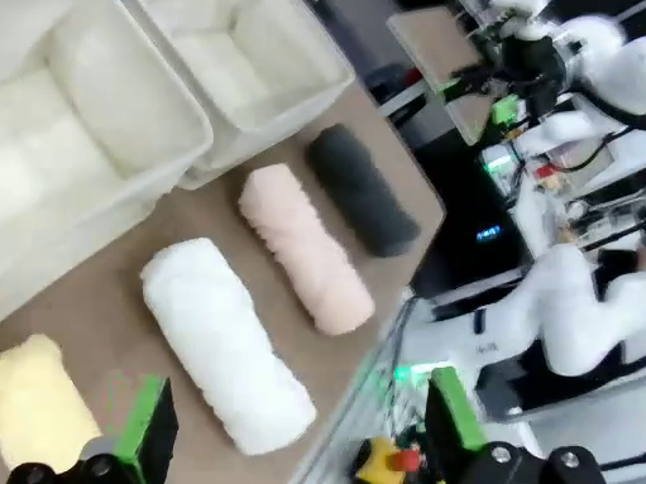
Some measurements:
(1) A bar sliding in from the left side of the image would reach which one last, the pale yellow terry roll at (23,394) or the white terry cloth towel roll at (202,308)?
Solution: the white terry cloth towel roll
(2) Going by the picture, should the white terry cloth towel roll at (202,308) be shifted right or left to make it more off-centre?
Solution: left
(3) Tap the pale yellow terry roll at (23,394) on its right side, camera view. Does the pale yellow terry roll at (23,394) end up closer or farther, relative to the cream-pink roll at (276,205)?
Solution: farther
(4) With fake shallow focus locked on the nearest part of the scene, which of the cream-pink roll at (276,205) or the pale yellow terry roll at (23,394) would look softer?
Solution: the cream-pink roll
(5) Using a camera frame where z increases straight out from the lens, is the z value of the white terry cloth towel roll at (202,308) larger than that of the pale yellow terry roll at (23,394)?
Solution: yes
